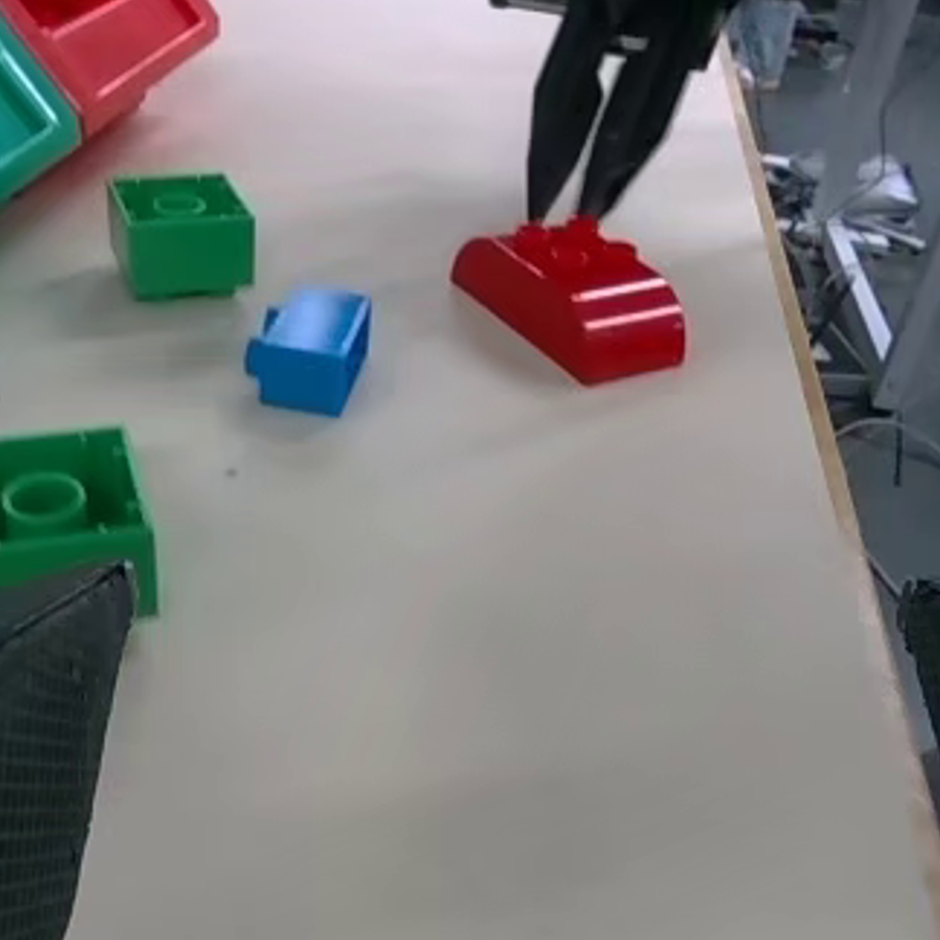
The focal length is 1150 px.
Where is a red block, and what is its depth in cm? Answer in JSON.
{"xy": [572, 288], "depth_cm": 28.7}
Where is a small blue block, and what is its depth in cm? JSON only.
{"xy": [308, 352], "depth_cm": 25.4}
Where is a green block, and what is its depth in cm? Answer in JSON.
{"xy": [30, 506], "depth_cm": 19.5}
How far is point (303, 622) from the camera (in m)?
0.203
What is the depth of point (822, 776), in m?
0.185
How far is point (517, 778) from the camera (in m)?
0.179
